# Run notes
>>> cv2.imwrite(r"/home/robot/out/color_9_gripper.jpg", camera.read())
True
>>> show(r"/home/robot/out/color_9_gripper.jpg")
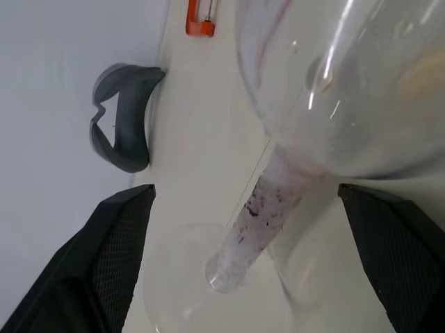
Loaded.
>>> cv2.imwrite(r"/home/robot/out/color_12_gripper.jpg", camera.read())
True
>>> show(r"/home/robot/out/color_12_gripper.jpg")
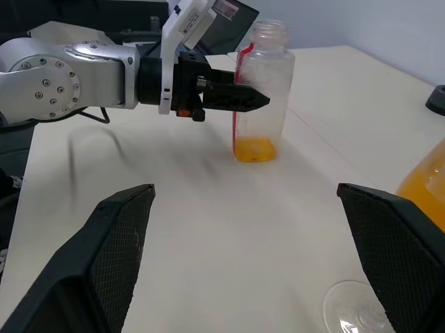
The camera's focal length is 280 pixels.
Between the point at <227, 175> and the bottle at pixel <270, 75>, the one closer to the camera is the bottle at pixel <270, 75>.
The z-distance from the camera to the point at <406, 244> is 0.067 metres.
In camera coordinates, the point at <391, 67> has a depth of 0.655 metres.
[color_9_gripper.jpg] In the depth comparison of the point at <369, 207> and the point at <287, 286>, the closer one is the point at <369, 207>.
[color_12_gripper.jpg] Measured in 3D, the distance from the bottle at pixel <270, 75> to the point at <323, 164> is 0.143 metres.
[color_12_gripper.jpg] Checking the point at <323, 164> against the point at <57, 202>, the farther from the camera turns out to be the point at <323, 164>.
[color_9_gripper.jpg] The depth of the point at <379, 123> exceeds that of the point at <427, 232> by 0.031 metres.
